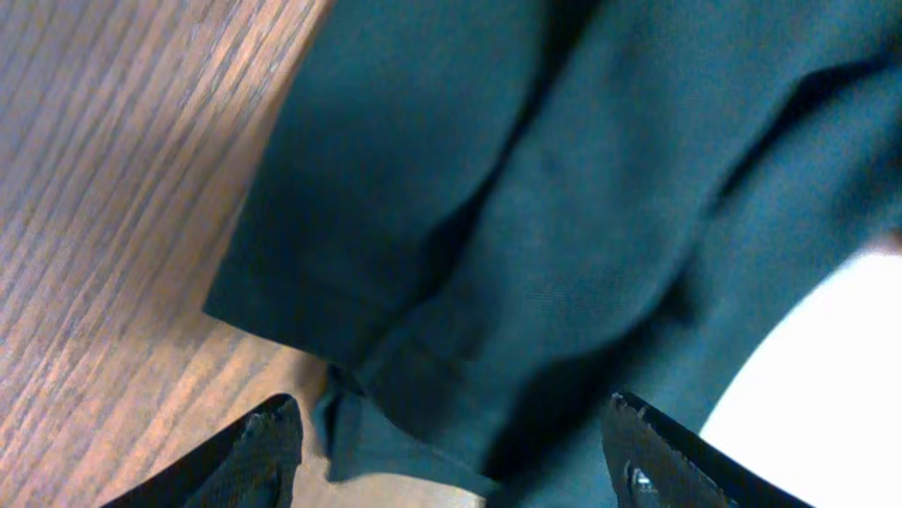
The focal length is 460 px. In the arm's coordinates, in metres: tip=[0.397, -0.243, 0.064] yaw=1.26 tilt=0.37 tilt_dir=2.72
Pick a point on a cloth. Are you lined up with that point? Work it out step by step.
Cloth: at (574, 178)
Going straight down, the gripper lands at: (444, 332)
Gap right in the image ≈ 0.040 m
Gap up in the image ≈ 0.054 m
Image right, in the arm's axes = (cos(yaw), sin(yaw)) = (cos(1.26), sin(1.26)) = (0.306, 0.952)
Image up, in the arm's axes = (-sin(yaw), cos(yaw)) = (-0.952, 0.306)
Move = gap right × image right + gap up × image up = 0.040 × (0.306, 0.952) + 0.054 × (-0.952, 0.306) = (-0.039, 0.055) m
Target = tip + move = (0.397, -0.243) + (-0.039, 0.055) = (0.358, -0.188) m
Distance to move = √((-0.039)² + 0.055²) = 0.067 m
Lined up (within 0.02 m)? 0.067 ≥ 0.02, so no
